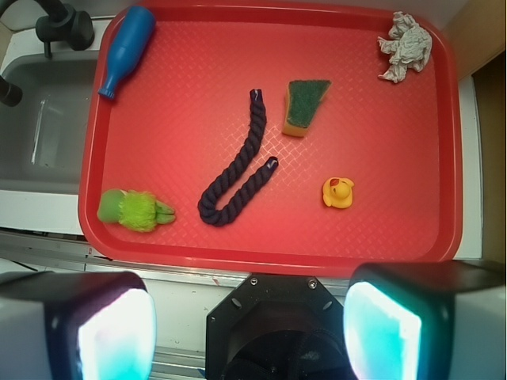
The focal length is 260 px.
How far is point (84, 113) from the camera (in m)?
0.31
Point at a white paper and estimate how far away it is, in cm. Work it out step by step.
Position in the image: (405, 47)
Endpoints: (380, 47), (431, 47)
Apparent size = 431 - 380 = 51 px
Real size ≈ 5.7 cm
Distance = focal length * real size / apparent size = 260 * 5.7 / 51 = 29.1 cm
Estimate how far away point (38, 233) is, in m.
0.30
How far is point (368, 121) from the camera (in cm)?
28.3
